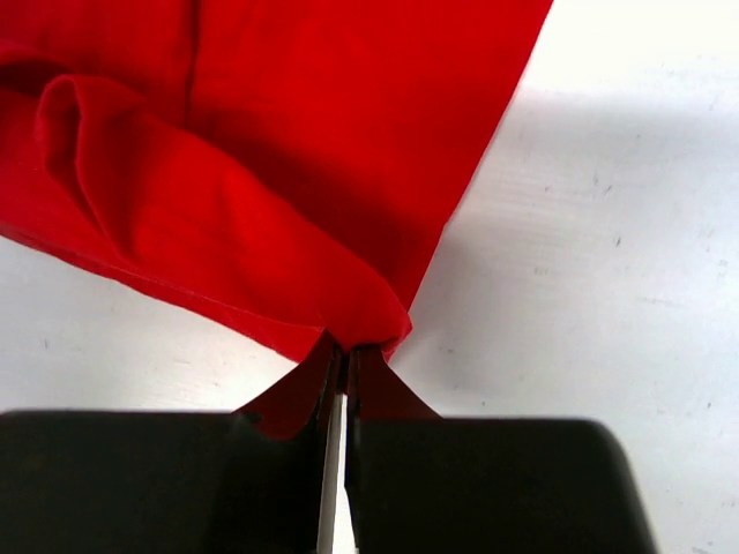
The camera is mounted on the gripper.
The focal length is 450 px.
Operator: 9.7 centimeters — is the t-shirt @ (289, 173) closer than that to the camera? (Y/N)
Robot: N
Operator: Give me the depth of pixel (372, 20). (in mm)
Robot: 171 millimeters
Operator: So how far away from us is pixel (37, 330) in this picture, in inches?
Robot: 11.6 inches
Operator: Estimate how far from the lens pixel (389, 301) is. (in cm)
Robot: 13.5 centimeters
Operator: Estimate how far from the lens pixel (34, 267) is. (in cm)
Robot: 27.1 centimeters
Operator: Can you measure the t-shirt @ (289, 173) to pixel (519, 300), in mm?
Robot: 118 millimeters
